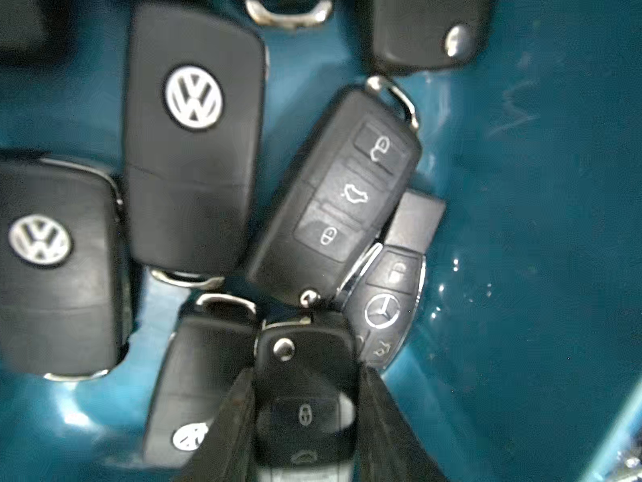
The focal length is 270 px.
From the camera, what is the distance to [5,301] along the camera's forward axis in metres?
0.070

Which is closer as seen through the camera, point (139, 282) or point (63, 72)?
point (63, 72)

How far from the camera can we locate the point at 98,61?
6.7 cm

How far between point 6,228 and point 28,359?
0.040 m

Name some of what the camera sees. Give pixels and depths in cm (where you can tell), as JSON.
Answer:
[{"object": "black car key", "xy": [305, 411], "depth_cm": 8.1}, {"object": "box floor", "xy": [536, 209]}]

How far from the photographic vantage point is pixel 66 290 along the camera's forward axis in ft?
0.241

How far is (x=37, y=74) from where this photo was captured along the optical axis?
0.214 feet

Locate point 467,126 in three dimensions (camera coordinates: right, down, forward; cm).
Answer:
(4.7, -3.5, 9.1)

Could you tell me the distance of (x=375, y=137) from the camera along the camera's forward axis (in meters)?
0.078

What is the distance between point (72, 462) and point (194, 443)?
0.053 metres

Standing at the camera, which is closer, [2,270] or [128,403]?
[2,270]

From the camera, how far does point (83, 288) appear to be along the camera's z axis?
0.245 ft

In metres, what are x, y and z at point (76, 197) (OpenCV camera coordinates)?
(-0.065, -0.011, 0.066)

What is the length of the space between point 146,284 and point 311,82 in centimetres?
8.5

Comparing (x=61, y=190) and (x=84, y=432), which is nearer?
(x=61, y=190)

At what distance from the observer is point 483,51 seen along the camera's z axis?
0.082 metres

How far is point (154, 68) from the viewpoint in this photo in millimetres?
60

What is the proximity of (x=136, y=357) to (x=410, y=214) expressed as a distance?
0.373 feet
